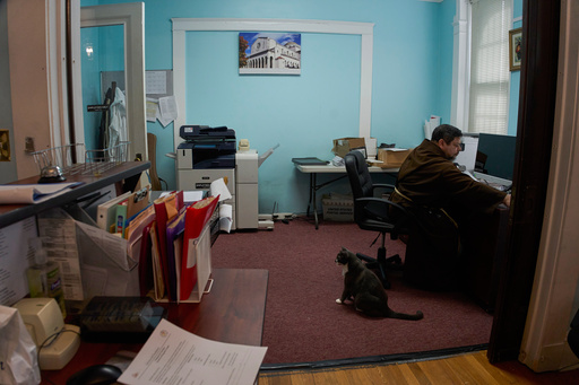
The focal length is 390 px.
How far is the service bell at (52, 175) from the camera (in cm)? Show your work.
Endpoints: (38, 180), (65, 179)
Actual size ≈ 8.6 cm
Apparent size = sqrt((65 - 38)^2 + (180 - 179)^2) = 27 px
Distance = focal length * actual size / apparent size = 390 * 8.6 / 27 = 124.2 cm
